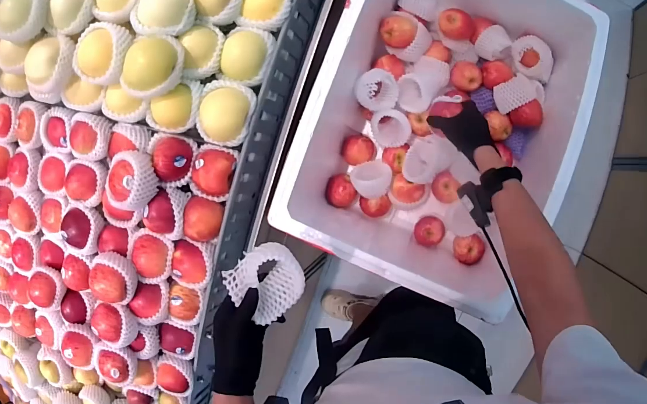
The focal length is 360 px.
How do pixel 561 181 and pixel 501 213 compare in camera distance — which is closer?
pixel 501 213

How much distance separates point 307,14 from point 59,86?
17.00 inches

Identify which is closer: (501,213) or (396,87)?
(501,213)

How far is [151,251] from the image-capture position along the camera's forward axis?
553 millimetres

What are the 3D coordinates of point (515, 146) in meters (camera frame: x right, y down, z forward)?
(0.425, -0.127, 0.713)

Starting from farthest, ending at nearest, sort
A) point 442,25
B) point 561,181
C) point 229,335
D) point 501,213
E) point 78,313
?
point 442,25 → point 78,313 → point 561,181 → point 501,213 → point 229,335

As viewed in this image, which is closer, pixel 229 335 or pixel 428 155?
pixel 229 335

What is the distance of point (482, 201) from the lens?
500mm

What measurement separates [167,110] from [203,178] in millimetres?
123

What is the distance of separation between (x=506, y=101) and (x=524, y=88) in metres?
0.052

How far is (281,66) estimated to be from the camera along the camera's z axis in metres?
0.557

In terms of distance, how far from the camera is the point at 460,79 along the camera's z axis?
69.7 cm

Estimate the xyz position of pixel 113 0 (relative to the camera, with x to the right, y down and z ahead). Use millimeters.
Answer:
(-314, -310, 412)

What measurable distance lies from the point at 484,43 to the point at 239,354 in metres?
0.739

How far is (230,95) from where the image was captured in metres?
0.512

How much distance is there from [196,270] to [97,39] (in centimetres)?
40.9

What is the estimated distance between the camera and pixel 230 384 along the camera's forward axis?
384mm

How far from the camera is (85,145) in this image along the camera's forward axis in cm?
50.5

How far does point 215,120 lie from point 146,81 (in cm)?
12.4

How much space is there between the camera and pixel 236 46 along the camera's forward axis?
51.3 centimetres

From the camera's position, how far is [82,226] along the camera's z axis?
54.4cm

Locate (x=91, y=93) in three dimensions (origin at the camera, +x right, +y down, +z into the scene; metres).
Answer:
(-0.375, -0.182, 0.480)

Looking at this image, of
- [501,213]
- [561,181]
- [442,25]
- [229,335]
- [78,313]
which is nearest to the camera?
[229,335]
